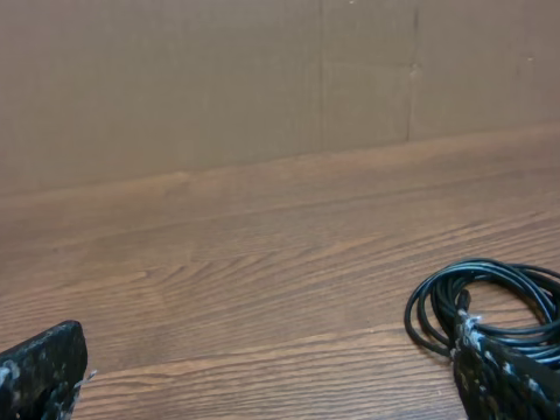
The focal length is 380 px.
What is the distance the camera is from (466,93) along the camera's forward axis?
2.045ft

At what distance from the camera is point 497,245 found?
38.4cm

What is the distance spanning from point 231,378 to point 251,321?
0.185 feet

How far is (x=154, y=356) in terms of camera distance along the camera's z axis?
30.1 centimetres

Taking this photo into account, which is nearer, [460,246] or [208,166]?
[460,246]

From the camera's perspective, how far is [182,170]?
0.618 m

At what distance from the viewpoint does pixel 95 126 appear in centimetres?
56.6

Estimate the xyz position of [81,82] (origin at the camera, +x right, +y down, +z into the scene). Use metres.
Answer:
(-0.284, -0.182, 0.535)

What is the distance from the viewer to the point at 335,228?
1.435 feet

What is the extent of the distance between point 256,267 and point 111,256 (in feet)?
0.564

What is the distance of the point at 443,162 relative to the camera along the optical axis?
0.559 meters

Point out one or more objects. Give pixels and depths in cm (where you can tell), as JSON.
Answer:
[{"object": "cables", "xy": [508, 306]}, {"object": "brown cardboard wall", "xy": [250, 81], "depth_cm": 56.7}]

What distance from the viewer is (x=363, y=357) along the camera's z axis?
0.934 feet

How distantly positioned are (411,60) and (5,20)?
0.571 metres

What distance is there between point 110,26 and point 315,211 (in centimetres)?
37.3

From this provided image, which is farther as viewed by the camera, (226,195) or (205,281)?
(226,195)

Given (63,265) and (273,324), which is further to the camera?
(63,265)

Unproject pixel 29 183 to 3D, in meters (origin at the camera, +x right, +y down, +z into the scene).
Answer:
(-0.398, -0.042, 0.593)
